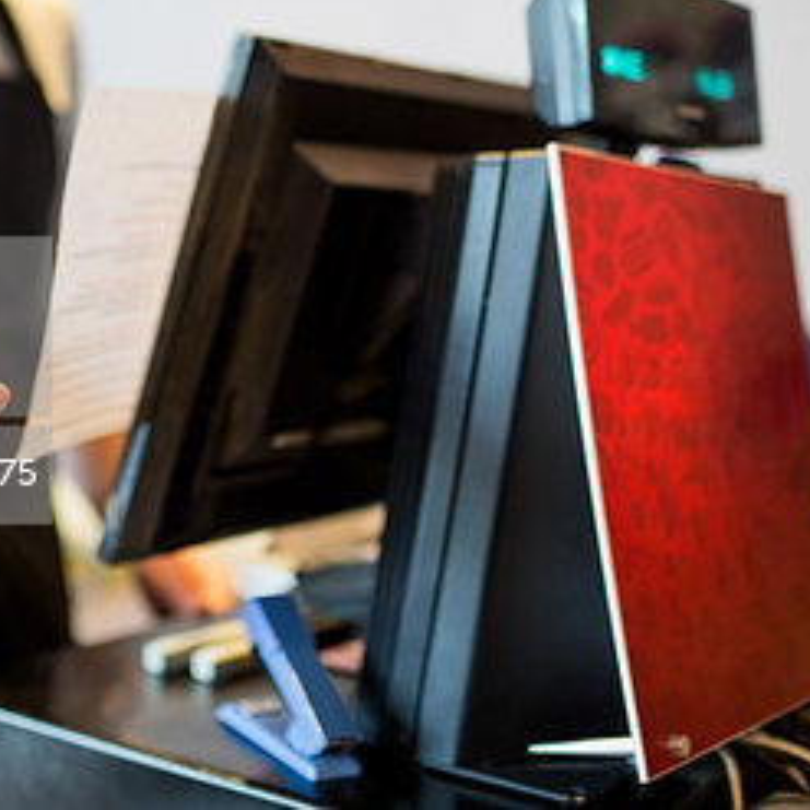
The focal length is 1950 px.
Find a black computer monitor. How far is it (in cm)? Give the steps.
Location: (306, 293)
Edge pixels: (195, 542), (405, 70)
Apparent size = √((405 − 195)² + (542 − 70)²) = 517 px
Actual size ≈ 31.7 cm
Depth = focal length × actual size / apparent size = 1950 × 31.7 / 517 = 119.6 cm
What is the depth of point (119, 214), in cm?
107.9
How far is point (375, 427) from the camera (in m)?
1.322
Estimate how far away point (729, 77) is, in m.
1.206
